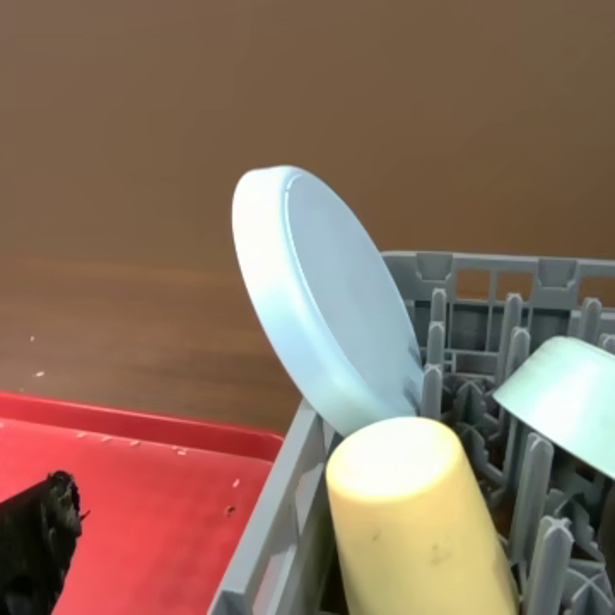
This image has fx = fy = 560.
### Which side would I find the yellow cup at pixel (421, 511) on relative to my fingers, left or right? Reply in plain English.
The yellow cup at pixel (421, 511)? right.

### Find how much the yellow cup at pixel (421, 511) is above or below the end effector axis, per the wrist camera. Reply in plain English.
Around 3.3 in down, I think.

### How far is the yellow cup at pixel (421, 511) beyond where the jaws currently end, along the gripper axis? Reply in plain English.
Close to 3.3 in.

